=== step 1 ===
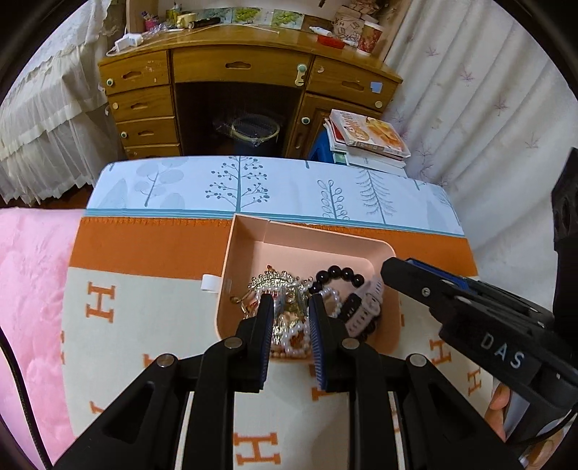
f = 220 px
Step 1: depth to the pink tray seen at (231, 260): 20.2 centimetres
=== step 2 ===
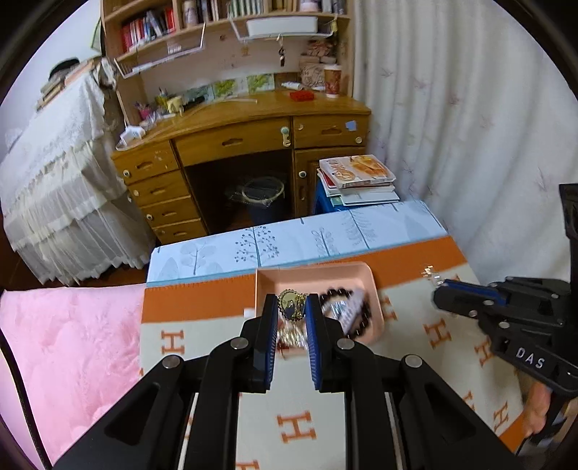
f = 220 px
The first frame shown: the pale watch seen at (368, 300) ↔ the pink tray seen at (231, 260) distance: 13.1 centimetres
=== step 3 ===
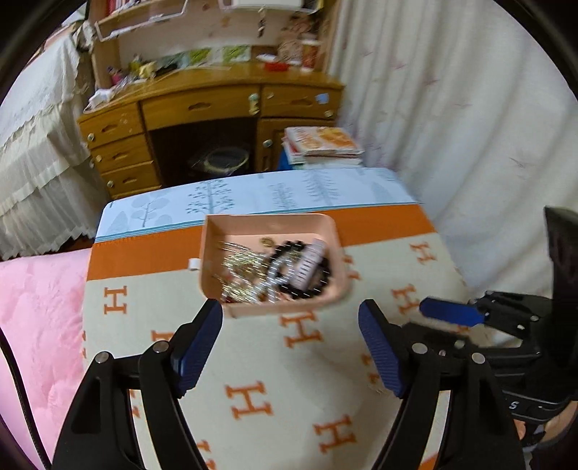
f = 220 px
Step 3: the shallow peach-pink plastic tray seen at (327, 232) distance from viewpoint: 32.0 centimetres
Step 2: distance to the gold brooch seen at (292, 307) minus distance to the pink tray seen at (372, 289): -18.8 centimetres
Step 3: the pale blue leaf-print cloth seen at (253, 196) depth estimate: 39.0 centimetres
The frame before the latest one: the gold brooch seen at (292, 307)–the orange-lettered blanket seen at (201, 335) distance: 26.4 centimetres
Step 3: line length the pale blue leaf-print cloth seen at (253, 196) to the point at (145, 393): 36.9 centimetres
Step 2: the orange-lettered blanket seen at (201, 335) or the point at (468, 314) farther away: The orange-lettered blanket seen at (201, 335)
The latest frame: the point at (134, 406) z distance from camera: 17.5 centimetres
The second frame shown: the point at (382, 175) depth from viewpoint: 72.6 centimetres
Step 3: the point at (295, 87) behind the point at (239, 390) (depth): 50.2 centimetres
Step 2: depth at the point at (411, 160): 70.0 centimetres
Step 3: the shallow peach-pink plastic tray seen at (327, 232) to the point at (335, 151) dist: 49.3 centimetres
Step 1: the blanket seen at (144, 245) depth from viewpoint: 22.4 centimetres
